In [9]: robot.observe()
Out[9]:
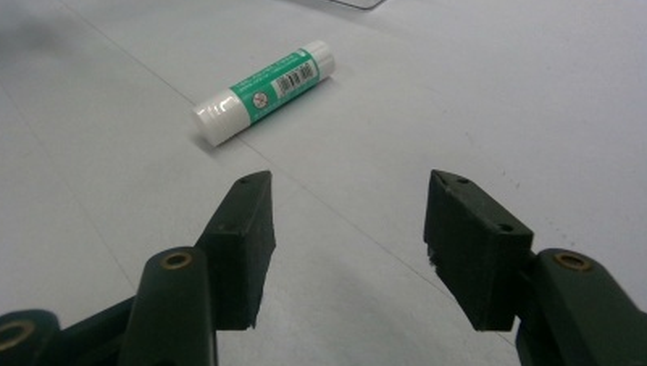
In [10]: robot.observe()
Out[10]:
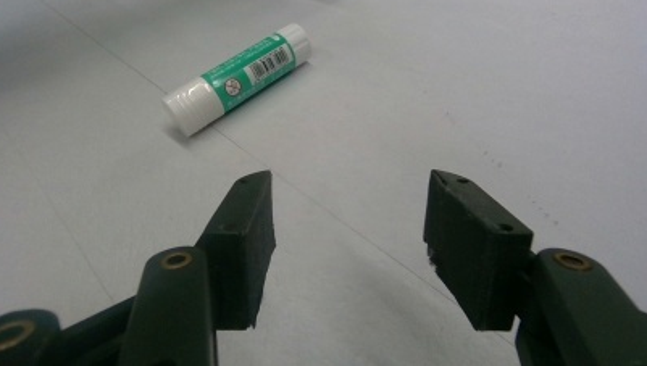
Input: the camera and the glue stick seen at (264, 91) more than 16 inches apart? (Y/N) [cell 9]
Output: N
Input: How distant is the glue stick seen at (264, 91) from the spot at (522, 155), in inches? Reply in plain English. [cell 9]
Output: Roughly 5.8 inches.
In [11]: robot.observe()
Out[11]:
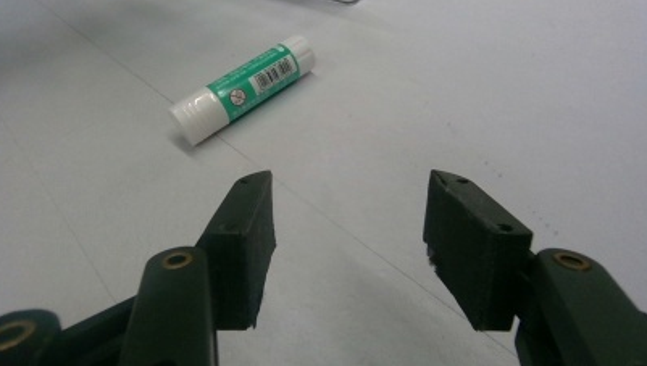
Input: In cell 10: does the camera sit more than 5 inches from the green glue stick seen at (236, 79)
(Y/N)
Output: Y
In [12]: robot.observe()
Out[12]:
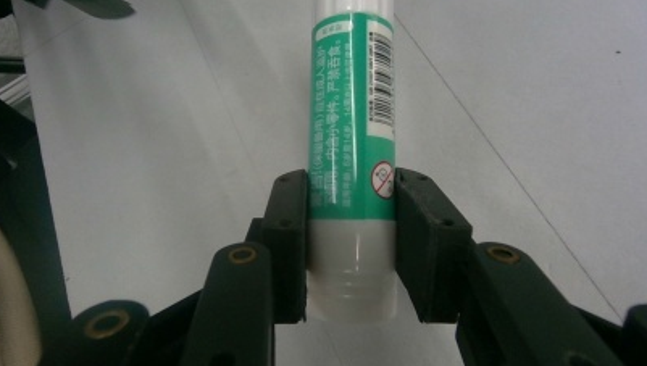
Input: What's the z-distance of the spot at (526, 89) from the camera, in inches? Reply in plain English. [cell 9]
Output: Maybe 8.5 inches.
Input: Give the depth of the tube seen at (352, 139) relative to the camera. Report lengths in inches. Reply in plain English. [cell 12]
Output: Somewhere near 3.1 inches.
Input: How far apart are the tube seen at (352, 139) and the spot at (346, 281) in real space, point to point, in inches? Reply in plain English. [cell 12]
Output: Close to 1.2 inches.
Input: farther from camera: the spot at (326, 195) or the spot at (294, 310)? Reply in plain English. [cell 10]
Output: The spot at (326, 195) is farther.
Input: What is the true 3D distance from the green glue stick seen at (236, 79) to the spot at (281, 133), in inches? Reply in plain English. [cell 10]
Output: 1.6 inches or so.
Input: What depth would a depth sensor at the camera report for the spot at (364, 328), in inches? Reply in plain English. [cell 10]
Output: That's 5.2 inches.
